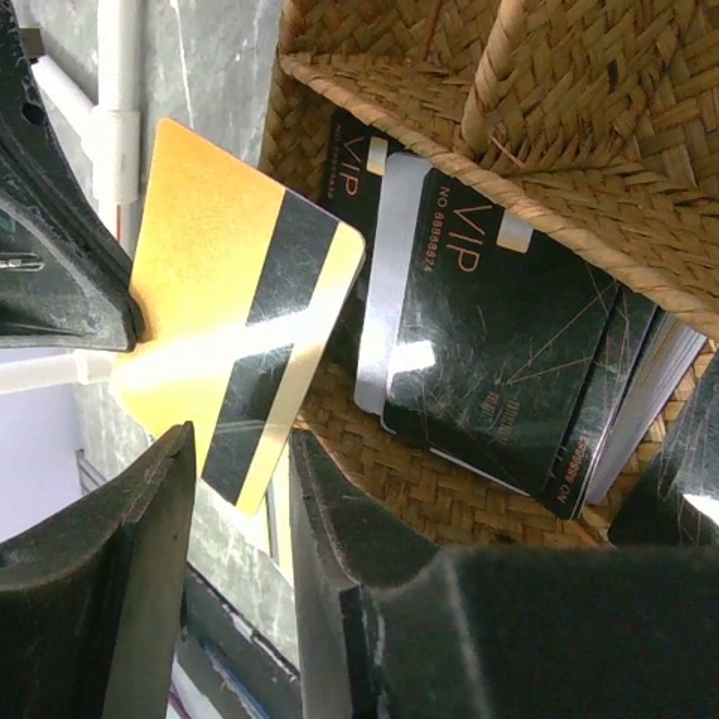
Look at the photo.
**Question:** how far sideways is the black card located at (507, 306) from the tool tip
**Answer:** Right: 2.8 inches.

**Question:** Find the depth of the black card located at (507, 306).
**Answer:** About 7.0 inches.

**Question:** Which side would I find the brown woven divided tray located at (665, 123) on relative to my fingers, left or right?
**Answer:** Right.

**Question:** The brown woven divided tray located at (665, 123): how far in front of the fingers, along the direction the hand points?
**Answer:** About 2.5 inches.

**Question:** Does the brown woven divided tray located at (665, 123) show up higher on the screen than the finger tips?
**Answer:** Yes.

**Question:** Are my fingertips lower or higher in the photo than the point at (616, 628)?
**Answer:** Higher.

